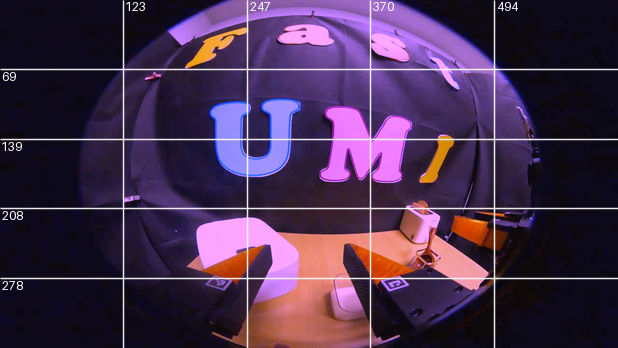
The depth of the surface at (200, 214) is 623 mm.
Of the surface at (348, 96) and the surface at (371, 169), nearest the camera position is the surface at (348, 96).
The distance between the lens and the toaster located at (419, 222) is 554 mm.
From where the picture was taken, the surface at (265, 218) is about 643 mm away.
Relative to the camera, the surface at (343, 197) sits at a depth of 611 mm.
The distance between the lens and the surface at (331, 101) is 464 mm.
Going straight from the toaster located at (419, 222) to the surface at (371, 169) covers 381 mm.
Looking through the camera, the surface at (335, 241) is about 660 mm away.
